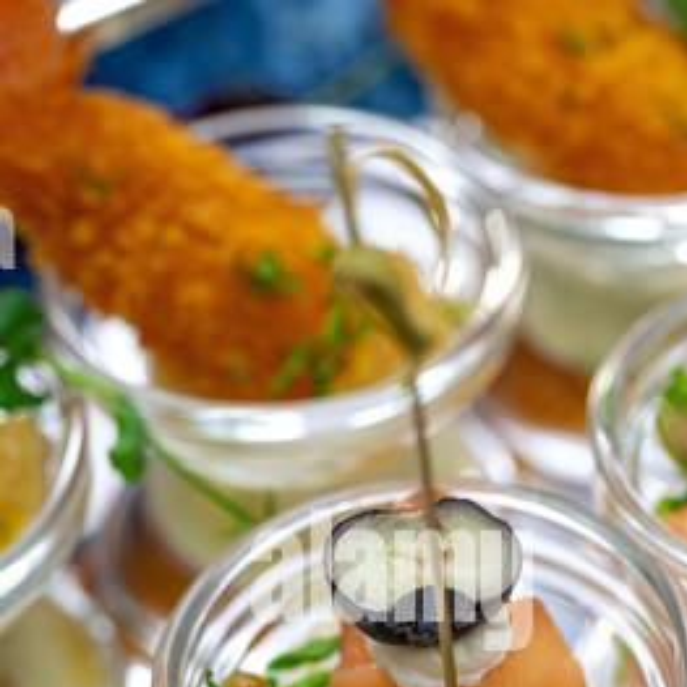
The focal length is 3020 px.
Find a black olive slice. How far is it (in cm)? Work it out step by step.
Position in the image: (406, 570)
Opposite edges: (330, 581), (521, 560)
Span in the image = √((521 - 330)² + (581 - 560)²) = 192 px
Real span ≈ 2.2 cm
Distance = focal length × real span / span in the image = 3020 × 2.2 / 192 = 34.6 cm
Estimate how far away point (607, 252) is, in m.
0.466
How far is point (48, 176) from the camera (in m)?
0.441
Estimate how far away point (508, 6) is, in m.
0.482
